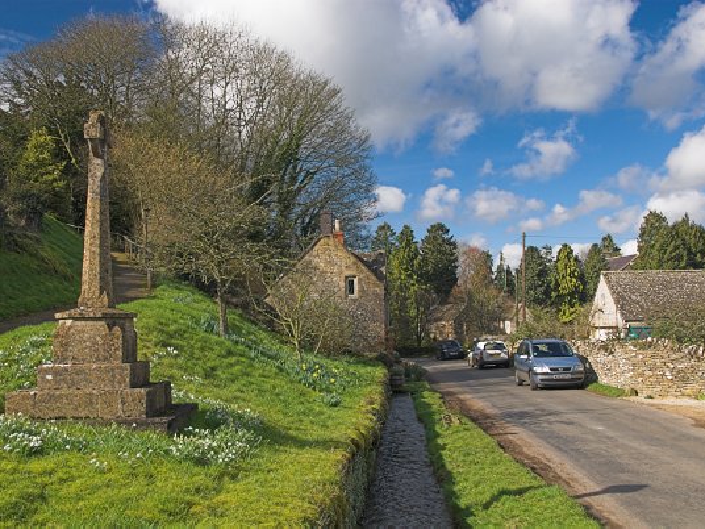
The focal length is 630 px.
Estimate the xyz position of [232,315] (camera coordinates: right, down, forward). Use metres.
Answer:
(-4.75, 2.00, 24.80)

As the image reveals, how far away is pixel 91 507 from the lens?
195 inches

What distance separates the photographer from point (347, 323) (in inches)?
1099

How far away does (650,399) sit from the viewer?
18.9 meters

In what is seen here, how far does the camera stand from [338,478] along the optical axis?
6.48m

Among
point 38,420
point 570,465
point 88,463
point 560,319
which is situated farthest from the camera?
point 560,319

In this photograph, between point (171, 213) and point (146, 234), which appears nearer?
point (171, 213)

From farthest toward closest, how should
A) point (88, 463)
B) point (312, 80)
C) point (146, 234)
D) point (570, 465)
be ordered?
point (312, 80) > point (146, 234) > point (570, 465) > point (88, 463)

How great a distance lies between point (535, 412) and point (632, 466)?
660 cm

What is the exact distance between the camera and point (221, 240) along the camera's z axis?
65.0 feet

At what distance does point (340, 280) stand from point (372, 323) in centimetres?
298

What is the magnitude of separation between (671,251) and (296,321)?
58.7 metres

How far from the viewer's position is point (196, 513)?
16.8 feet

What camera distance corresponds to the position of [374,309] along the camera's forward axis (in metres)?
35.0

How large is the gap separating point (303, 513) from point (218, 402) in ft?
17.8

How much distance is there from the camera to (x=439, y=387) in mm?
26148

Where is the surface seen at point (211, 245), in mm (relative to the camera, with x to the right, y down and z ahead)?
(-4431, -597, 19694)

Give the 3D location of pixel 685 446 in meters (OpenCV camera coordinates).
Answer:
(6.26, 3.42, 11.83)

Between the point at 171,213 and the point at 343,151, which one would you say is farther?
the point at 343,151

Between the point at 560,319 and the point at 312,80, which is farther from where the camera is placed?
the point at 560,319

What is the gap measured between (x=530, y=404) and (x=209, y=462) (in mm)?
13890

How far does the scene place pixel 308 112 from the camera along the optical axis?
40.5m

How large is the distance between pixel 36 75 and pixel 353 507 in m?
45.1
